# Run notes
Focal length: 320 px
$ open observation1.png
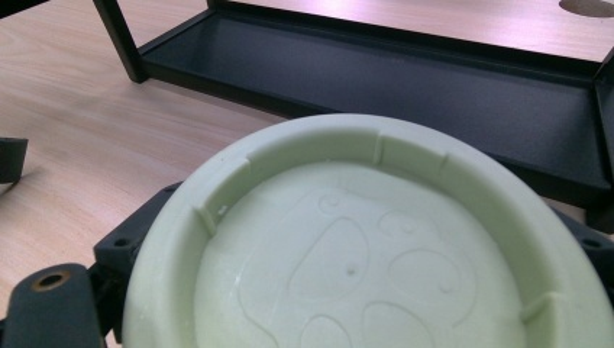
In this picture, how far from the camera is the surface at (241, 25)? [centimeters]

25.5

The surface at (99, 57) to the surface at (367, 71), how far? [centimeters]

22.7

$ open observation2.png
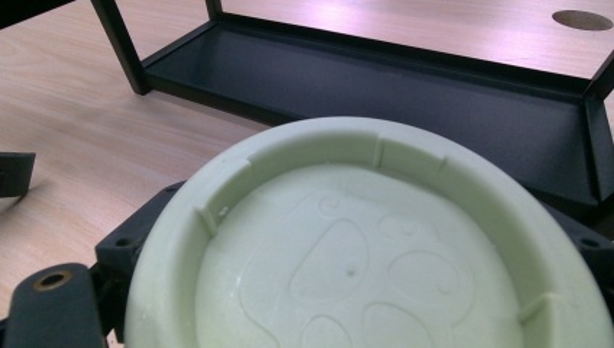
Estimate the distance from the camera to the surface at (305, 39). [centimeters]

25.3

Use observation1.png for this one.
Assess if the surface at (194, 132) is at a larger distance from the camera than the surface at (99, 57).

no

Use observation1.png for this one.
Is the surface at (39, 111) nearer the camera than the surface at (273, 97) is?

no

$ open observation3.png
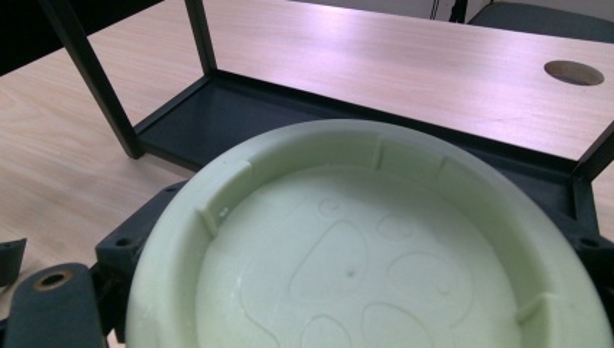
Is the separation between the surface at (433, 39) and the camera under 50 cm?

yes

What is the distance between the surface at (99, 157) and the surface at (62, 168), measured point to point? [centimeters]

2.6

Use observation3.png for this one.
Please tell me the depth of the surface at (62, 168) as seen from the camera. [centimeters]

23.9

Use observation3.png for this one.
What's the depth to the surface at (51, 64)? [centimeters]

35.5

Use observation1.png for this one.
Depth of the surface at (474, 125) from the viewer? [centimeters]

16.6

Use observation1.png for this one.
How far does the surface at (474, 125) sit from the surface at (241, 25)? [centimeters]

19.3

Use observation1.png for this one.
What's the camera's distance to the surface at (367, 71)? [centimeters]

20.4

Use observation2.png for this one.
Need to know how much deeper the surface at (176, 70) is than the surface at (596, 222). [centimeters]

9.6

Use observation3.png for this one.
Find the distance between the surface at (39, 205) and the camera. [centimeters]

21.5

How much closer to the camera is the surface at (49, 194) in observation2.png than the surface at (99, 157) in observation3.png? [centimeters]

6.9

